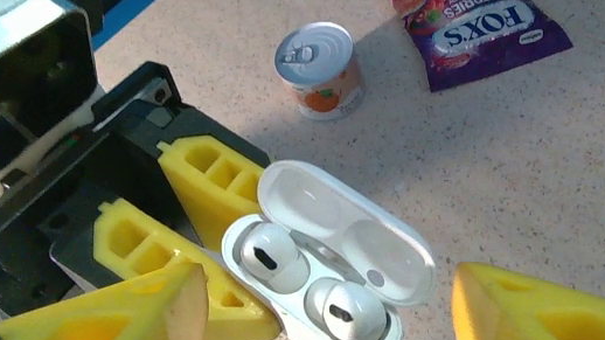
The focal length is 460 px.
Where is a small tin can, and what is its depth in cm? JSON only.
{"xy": [320, 71], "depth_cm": 40.6}
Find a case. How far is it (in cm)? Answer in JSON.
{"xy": [402, 270], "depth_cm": 13.0}
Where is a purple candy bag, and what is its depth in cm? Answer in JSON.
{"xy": [478, 19], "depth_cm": 42.5}
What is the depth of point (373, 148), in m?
0.42
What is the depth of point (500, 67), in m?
0.42
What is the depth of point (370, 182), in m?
0.40
